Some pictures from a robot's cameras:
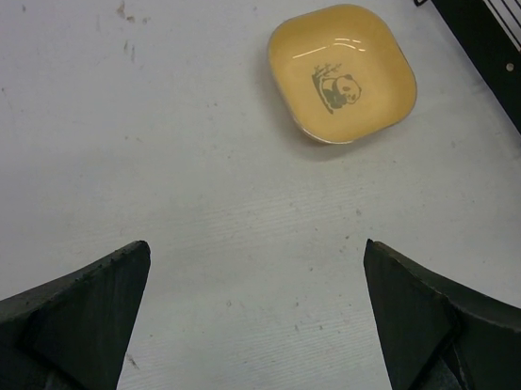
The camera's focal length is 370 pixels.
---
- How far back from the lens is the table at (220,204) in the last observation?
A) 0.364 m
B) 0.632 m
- A)
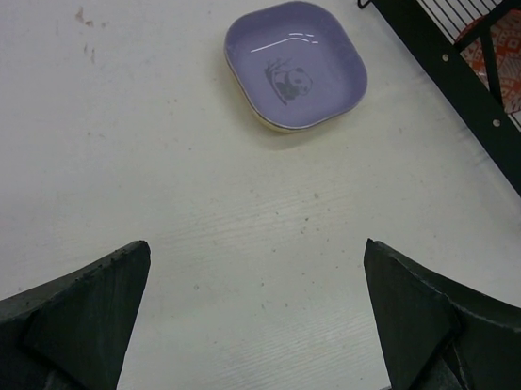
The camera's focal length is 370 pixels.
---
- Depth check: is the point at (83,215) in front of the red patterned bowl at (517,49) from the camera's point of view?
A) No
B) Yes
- B)
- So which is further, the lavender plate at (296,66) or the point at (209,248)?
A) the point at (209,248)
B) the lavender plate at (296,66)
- B)
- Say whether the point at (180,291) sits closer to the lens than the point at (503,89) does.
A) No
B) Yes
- B)
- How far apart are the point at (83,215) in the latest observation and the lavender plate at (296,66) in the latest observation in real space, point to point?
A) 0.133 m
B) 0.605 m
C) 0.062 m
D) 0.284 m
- D)
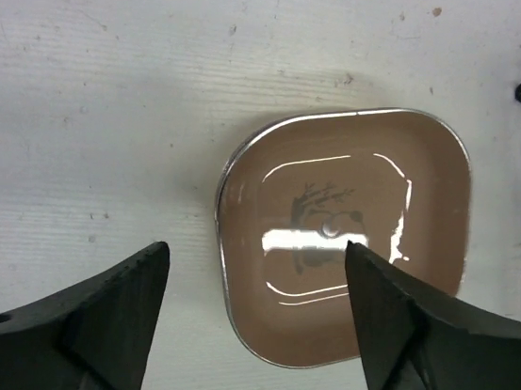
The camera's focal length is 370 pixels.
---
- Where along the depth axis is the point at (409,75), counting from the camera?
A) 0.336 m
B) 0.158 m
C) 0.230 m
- C)
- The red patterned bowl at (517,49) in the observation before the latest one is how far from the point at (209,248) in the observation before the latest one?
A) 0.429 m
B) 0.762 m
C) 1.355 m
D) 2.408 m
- A)
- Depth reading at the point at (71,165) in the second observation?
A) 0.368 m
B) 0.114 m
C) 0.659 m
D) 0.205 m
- A)
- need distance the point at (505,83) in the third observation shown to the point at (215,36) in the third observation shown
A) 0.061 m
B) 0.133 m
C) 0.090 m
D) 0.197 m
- D)
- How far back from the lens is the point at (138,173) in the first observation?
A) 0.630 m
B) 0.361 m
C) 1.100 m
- B)
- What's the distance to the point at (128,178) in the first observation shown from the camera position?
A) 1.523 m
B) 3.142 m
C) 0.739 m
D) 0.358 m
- D)
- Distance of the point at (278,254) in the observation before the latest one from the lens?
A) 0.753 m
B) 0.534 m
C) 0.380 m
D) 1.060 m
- C)
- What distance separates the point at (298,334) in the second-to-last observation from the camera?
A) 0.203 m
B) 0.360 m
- B)
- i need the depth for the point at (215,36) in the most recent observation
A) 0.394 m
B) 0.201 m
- B)
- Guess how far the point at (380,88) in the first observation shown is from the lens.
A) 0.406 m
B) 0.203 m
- A)
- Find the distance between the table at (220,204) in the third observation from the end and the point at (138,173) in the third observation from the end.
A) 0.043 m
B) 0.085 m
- B)
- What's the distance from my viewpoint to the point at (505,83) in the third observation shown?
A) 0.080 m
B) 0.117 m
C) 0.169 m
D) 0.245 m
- D)
